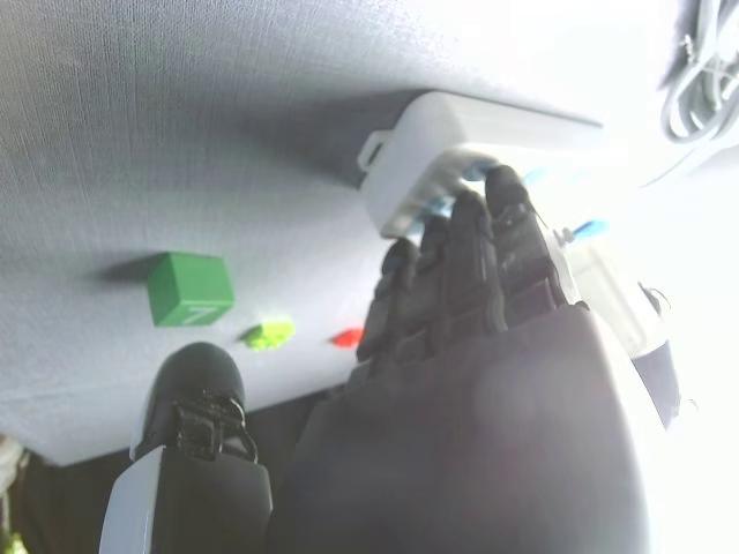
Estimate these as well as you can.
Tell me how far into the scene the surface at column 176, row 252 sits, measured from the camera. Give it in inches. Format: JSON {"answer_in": 9.5}
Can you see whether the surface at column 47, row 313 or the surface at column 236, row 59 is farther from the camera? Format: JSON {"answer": "surface at column 47, row 313"}
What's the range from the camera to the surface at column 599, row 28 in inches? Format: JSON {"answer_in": 9.2}
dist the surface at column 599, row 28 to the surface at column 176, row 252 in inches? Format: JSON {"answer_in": 12.7}
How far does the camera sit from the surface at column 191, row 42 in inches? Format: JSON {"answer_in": 5.4}
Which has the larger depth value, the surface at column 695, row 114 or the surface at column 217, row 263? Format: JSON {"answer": "surface at column 695, row 114"}
